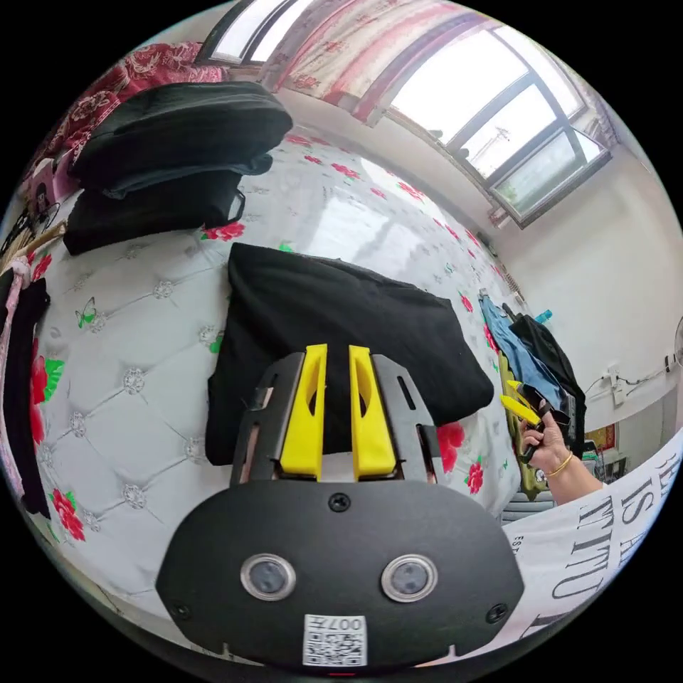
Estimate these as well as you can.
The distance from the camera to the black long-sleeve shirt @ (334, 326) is 29.2 centimeters.
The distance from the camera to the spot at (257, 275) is 26.8 centimeters.
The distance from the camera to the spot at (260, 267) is 27.3 centimeters.
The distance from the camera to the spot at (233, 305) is 25.3 centimeters.
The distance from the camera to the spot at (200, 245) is 26.8 centimeters.
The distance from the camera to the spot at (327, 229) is 43.6 centimeters.
